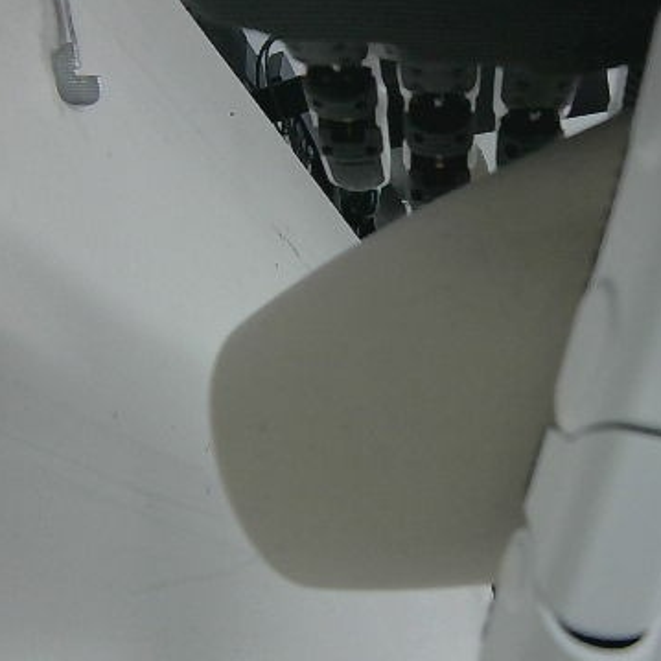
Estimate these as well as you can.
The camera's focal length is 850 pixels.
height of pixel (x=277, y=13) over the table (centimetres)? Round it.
23
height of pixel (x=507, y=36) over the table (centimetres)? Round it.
25
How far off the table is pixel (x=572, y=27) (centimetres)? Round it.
26
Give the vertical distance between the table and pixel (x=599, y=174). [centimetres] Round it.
26
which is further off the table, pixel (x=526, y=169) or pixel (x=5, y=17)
pixel (x=526, y=169)
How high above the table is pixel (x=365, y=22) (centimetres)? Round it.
24
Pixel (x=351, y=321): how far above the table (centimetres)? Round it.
22
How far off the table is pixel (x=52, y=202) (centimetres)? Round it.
0
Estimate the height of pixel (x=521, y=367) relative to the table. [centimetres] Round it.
24
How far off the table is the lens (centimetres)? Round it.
26
